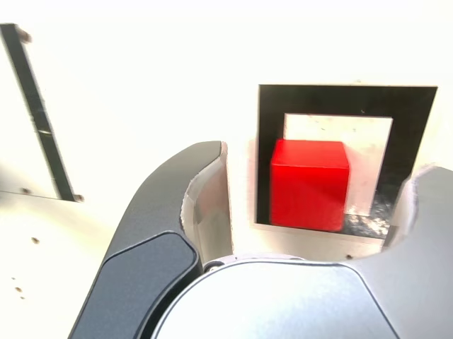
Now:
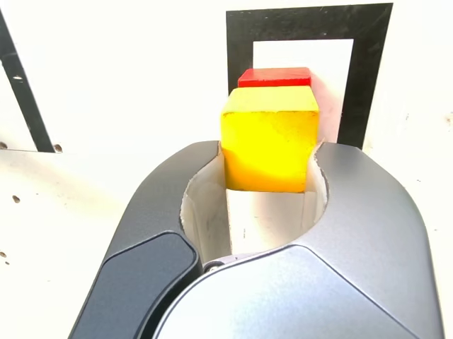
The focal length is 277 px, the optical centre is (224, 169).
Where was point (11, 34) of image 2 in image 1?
[41, 93]
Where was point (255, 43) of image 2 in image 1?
[287, 115]
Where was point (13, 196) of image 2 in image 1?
[32, 238]
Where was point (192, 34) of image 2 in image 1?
[222, 103]
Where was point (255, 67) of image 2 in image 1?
[286, 138]
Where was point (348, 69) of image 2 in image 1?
[385, 146]
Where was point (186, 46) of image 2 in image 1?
[215, 114]
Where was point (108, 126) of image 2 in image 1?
[131, 181]
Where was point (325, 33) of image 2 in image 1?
[362, 111]
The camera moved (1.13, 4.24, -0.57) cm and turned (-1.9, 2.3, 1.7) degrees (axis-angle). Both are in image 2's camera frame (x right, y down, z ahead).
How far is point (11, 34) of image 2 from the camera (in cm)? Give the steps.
In image 1: (41, 93)
Lens distortion: small
Corrected for the turn = (41, 93) rotated by (1.9, -2.3, -1.7) degrees = (20, 87)
Disparity in y = 87 − 34 = 53 px
Pixels from centre = 87 − 169 = -82 px
Depth = (focal length × move down − pixels from centre × move ahead) / disparity = (277 × 4.24 − (-82) × (-0.57)) / 53 = (1174.48 − 46.74) / 53 = 1127.74 / 53 = 21.3 cm
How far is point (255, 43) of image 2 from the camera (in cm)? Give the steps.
In image 1: (287, 115)
Lens distortion: small
Corrected for the turn = (287, 115) rotated by (1.9, -2.3, -1.7) degrees = (274, 104)
Disparity in y = 104 − 43 = 61 px
Pixels from centre = 104 − 169 = -65 px
Depth = (focal length × move down − pixels from centre × move ahead) / disparity = (277 × 4.24 − (-65) × (-0.57)) / 61 = (1174.48 − 37.05) / 61 = 1137.43 / 61 = 18.6 cm
